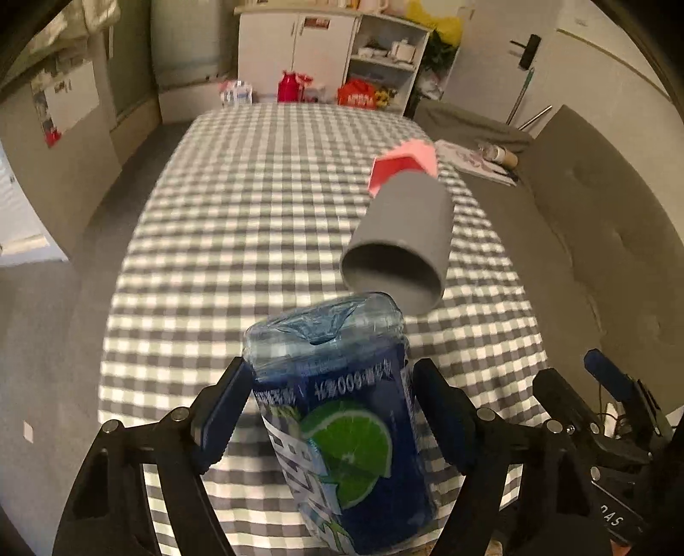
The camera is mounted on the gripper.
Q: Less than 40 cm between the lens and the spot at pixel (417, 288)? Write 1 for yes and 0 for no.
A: 1
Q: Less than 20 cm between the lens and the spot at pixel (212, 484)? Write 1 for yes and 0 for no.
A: 1
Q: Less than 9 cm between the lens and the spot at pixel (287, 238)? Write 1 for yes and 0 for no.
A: 0
